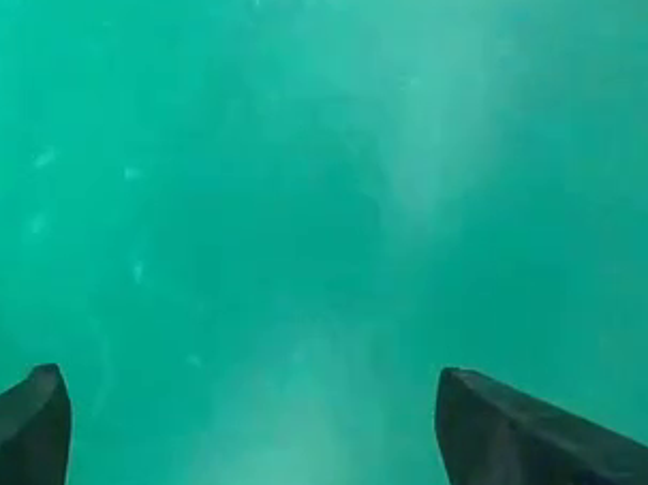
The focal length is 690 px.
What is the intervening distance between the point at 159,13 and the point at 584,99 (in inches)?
4.26

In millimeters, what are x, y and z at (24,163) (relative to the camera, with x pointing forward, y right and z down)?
(185, -84, -23)

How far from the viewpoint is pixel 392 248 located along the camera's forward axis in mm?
186

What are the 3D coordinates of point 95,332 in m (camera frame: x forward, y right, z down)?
(0.189, -0.065, 0.026)

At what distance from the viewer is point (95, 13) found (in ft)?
0.59

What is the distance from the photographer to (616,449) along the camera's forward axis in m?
0.08

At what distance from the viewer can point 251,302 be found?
0.617 ft

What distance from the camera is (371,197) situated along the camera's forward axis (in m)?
0.18

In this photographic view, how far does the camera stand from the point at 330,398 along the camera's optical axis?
0.19 m

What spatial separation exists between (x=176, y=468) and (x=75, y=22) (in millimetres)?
128

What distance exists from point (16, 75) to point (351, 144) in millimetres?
94

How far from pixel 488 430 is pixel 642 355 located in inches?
4.34

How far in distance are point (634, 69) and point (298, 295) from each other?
97 mm

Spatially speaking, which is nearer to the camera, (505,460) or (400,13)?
(505,460)

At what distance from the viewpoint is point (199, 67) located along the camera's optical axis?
18.2cm

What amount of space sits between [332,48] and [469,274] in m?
0.07

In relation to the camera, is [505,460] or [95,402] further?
[95,402]

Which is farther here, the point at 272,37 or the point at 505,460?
the point at 272,37

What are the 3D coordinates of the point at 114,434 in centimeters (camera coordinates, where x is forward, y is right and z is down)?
(19.2, -6.1, 5.6)

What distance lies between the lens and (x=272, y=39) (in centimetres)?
18.1

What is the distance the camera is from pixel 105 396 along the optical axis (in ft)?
0.63
